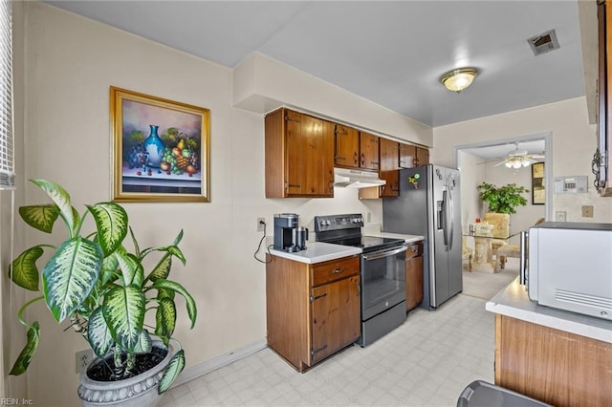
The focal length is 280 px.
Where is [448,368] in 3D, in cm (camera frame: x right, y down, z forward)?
(114, 132, 221)

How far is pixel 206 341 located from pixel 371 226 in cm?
242

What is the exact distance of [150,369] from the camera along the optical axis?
4.59 ft

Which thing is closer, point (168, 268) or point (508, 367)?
point (508, 367)

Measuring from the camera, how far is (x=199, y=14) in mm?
1714

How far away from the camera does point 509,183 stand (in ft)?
21.9

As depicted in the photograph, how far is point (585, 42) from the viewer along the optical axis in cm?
121

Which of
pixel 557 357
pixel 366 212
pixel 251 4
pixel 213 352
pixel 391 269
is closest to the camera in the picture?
pixel 557 357

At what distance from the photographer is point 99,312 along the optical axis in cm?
121

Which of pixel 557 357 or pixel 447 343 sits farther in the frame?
pixel 447 343

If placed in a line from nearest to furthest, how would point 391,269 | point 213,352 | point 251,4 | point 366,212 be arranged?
point 251,4 < point 213,352 < point 391,269 < point 366,212

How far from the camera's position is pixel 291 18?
5.73 feet

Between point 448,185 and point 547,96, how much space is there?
4.42 feet

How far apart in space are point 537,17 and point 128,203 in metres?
2.92

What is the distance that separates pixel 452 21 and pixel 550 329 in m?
1.81

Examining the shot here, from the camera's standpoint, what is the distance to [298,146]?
8.11ft

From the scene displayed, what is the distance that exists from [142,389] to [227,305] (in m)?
1.01

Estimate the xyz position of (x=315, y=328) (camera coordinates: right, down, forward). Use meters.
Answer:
(0.07, 0.97, 2.14)

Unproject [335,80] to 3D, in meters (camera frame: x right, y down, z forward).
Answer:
(0.28, -1.16, 2.61)

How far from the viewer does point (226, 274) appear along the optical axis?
2.32 metres

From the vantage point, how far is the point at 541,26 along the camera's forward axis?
1830 mm

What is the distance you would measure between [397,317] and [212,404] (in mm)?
1898

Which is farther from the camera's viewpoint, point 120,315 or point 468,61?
point 468,61
